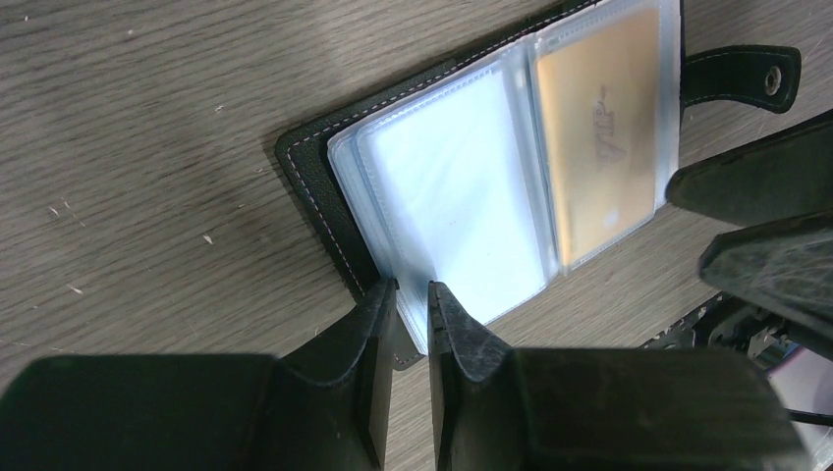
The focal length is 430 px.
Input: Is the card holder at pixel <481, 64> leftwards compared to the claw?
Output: no
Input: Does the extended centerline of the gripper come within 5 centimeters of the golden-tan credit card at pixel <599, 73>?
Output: no
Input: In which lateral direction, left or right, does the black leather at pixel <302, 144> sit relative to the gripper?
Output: left
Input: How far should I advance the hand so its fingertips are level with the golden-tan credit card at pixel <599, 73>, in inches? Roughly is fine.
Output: approx. 2 inches
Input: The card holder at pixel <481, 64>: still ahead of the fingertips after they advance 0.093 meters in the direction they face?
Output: no
